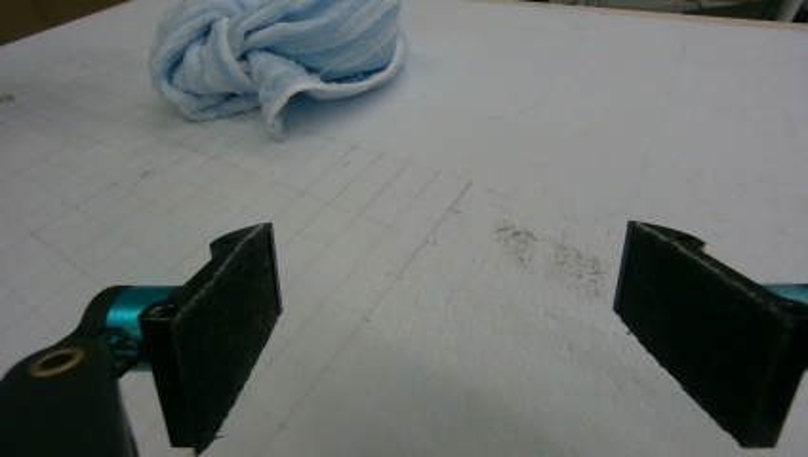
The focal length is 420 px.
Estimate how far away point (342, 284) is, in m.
0.178
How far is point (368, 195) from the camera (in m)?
0.219
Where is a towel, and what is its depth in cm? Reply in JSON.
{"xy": [277, 52], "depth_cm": 26.3}
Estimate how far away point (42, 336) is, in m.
0.175
